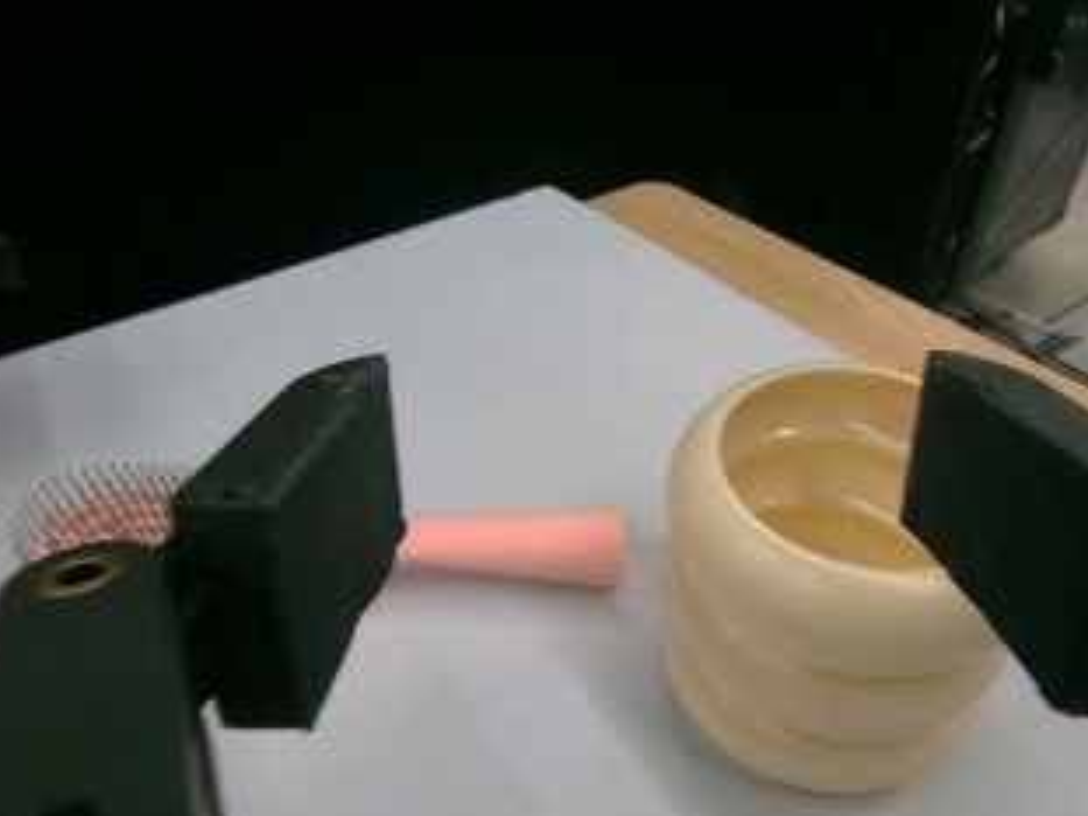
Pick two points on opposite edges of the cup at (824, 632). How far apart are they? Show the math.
Physical span: about 12.5 cm
Opposite edges: (747, 382), (874, 790)
Span in the image = sqrt((874 - 747)^2 + (790 - 382)^2) = 427 px
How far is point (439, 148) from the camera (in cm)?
79.2
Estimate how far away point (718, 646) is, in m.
0.211
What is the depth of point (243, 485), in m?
0.072
